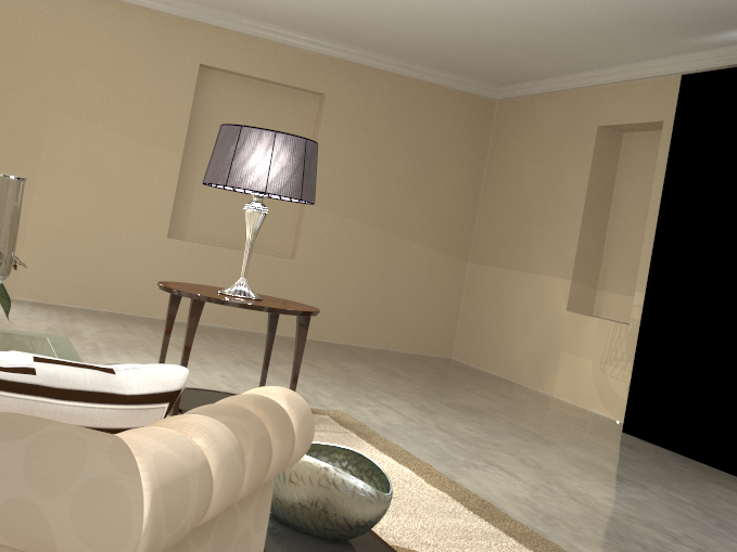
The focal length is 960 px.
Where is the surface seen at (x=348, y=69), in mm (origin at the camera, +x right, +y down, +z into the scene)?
(-157, -1652, 7606)

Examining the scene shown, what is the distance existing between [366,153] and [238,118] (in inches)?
42.1

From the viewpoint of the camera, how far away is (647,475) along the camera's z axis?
448cm

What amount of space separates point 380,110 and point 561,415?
3042 millimetres

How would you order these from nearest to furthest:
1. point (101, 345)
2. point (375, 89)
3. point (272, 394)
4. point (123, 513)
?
point (123, 513) < point (272, 394) < point (101, 345) < point (375, 89)

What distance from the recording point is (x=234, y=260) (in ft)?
24.3

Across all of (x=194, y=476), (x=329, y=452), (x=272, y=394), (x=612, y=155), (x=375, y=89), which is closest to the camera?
(x=194, y=476)

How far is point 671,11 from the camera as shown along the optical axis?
5174 millimetres

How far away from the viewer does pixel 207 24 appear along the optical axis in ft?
23.4

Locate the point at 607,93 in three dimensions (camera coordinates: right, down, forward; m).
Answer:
(1.69, -1.29, 6.75)

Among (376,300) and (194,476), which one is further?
(376,300)

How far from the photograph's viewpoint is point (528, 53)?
22.2 ft

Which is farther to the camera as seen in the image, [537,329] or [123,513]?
[537,329]

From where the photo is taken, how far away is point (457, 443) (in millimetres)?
4418

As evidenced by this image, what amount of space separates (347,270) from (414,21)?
222 cm

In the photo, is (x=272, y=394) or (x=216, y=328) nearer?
(x=272, y=394)

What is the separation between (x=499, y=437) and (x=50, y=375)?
12.5 feet

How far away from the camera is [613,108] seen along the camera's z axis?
6658 millimetres

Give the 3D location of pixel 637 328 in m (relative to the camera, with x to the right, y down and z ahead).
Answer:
(1.70, 0.32, 6.12)

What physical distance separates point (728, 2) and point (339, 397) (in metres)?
2.86

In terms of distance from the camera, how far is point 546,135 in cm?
739

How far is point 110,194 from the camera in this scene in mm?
6987

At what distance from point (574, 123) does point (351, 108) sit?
5.83 ft
